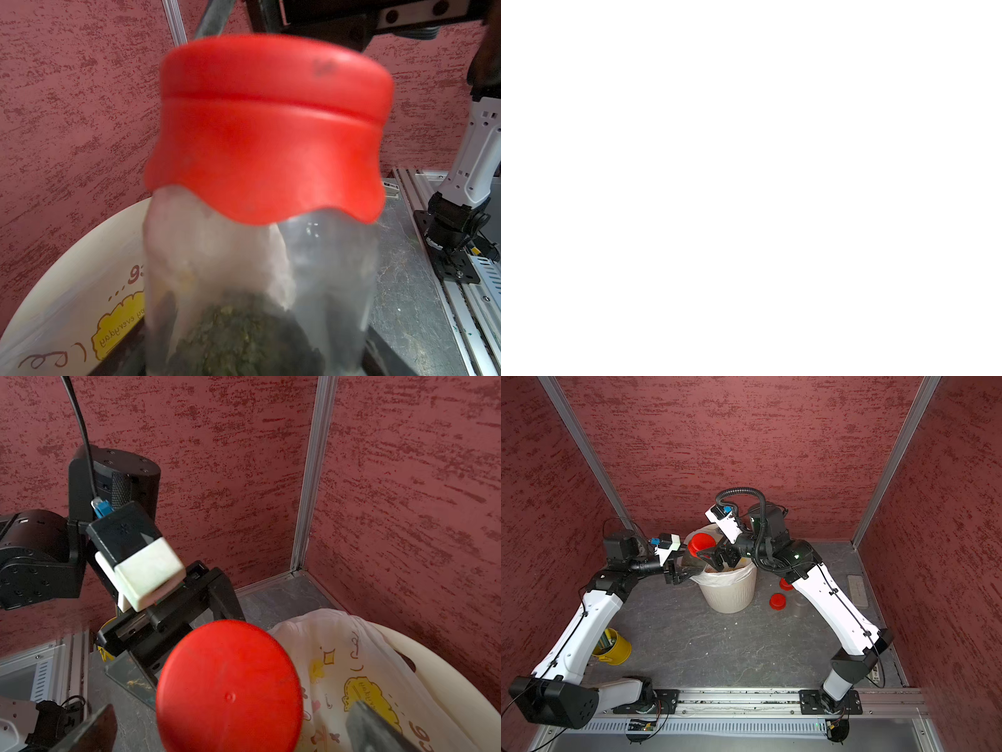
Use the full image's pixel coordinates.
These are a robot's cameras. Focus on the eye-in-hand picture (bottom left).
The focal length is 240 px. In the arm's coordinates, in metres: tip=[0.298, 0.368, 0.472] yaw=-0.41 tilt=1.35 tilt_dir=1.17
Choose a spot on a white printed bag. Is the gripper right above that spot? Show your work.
White printed bag: at (354, 669)
Going straight down, the gripper lands at: (231, 721)
Gap right in the image ≈ 0.164 m
Gap up in the image ≈ 0.147 m
Image right, in the arm's axes = (cos(yaw), sin(yaw)) = (cos(-0.41), sin(-0.41)) = (0.917, -0.399)
Image up, in the arm's axes = (-sin(yaw), cos(yaw)) = (0.399, 0.917)
Move = gap right * image right + gap up * image up = 0.164 * (0.917, -0.399) + 0.147 * (0.399, 0.917) = (0.209, 0.069) m
Target = tip + move = (0.298, 0.368) + (0.209, 0.069) = (0.507, 0.437) m
Length of the move = sqrt(0.209^2 + 0.069^2) = 0.220 m
Lined up (within 0.02 m)? 0.220 >= 0.02, so no
